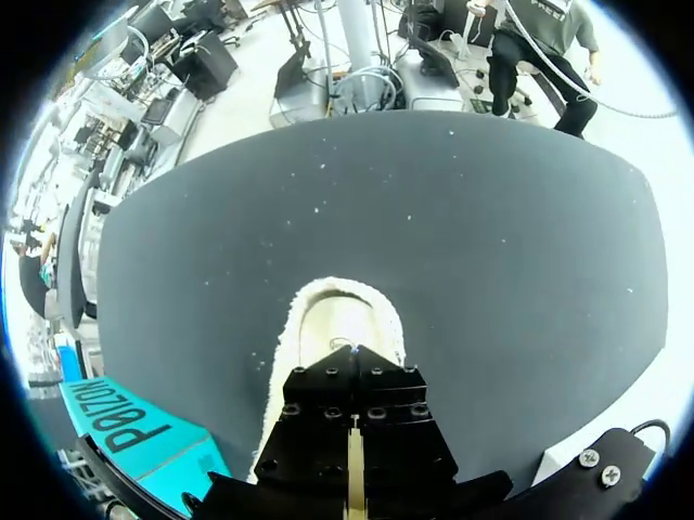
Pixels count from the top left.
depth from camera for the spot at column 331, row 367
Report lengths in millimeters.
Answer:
The camera is 86 mm from the spot at column 331, row 367.
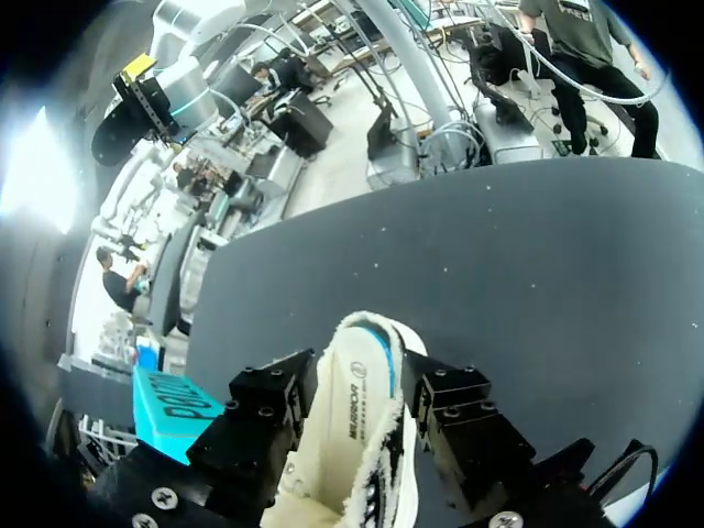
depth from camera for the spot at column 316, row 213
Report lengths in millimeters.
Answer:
The camera is 347 mm from the spot at column 316, row 213.
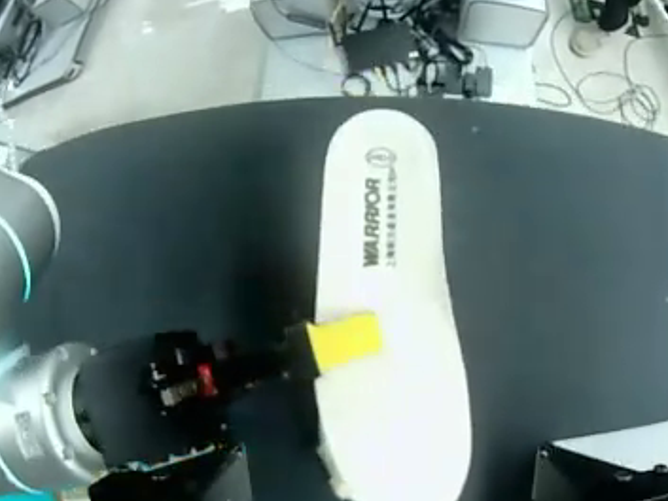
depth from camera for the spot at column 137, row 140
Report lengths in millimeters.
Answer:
The camera is 460 mm from the spot at column 137, row 140.
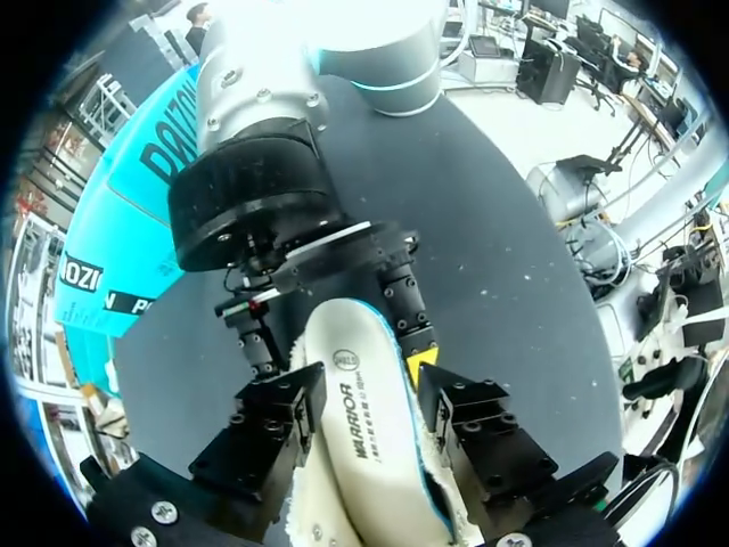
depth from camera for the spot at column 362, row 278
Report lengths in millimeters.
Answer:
The camera is 192 mm from the spot at column 362, row 278.
